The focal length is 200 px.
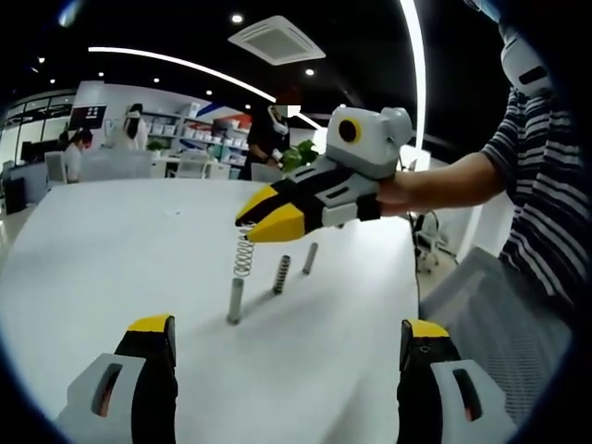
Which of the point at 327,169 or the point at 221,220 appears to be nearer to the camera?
the point at 327,169

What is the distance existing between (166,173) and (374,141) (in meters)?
3.112

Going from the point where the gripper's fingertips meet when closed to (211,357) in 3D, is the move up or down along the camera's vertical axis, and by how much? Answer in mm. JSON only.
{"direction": "down", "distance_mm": 61}

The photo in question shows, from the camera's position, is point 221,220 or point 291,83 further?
point 291,83

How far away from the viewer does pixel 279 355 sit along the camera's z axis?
16.7 cm

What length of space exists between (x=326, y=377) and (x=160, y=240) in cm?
35.2

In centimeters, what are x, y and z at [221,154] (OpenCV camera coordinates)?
(-154.4, -164.5, 385.0)

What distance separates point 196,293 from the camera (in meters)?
0.219

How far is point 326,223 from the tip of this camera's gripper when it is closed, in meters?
0.085

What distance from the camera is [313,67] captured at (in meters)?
2.713

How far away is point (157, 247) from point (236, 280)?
213 mm

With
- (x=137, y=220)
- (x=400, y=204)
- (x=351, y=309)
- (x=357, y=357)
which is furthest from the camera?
(x=137, y=220)

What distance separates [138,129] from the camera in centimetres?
154.0

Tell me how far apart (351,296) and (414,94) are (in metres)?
3.981

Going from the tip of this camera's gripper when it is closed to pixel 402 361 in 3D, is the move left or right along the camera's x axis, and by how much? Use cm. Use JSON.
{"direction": "right", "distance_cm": 5.4}

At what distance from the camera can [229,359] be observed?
0.482ft

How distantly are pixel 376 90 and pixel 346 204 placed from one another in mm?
4191

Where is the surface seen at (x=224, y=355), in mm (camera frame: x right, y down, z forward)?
(-65, 120, 150)

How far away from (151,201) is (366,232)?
802 millimetres

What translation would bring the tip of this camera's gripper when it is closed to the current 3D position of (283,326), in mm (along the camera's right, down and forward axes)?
(-14, 55, 94)

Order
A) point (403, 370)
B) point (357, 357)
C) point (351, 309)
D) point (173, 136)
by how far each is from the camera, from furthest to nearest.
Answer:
point (173, 136) → point (351, 309) → point (357, 357) → point (403, 370)

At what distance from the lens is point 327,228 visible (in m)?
0.675

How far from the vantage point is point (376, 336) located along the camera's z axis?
0.214 metres

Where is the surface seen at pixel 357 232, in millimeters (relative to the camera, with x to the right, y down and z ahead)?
(247, 13, 712)

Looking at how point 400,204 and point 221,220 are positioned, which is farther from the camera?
point 221,220

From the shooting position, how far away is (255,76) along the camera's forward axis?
341.8 centimetres

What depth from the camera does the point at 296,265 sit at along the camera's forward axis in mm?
362
